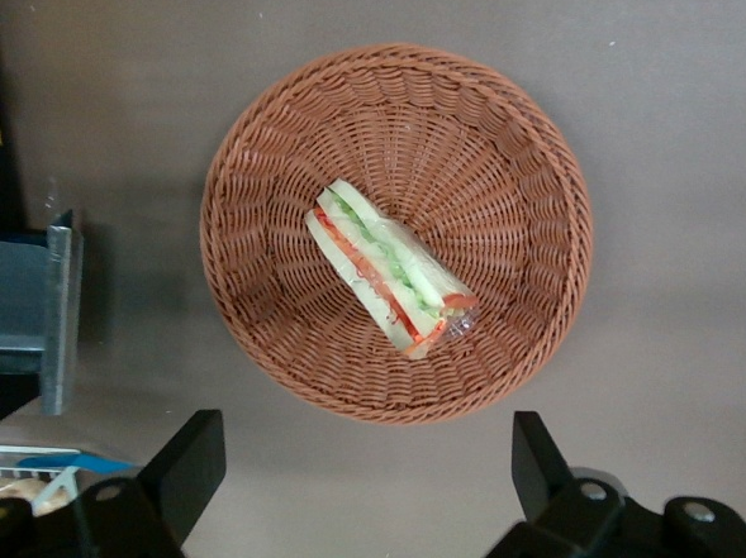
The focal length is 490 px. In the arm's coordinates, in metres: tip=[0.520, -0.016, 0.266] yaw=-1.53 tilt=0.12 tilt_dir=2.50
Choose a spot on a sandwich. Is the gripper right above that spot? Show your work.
Sandwich: at (389, 268)
Where the gripper would land: (407, 278)
Gap right in the image ≈ -0.013 m
Gap up in the image ≈ 0.005 m
Image right, in the arm's axes = (cos(yaw), sin(yaw)) = (cos(-1.53), sin(-1.53)) = (0.041, -0.999)
Image up, in the arm's axes = (-sin(yaw), cos(yaw)) = (0.999, 0.041)
Move = gap right × image right + gap up × image up = -0.013 × (0.041, -0.999) + 0.005 × (0.999, 0.041) = (0.004, 0.013) m
New position = tip + move = (0.520, -0.016) + (0.004, 0.013) = (0.524, -0.003) m
Length of the move = √(0.004² + 0.013²) = 0.014 m
Lined up (within 0.02 m)? 0.014 < 0.02, so yes
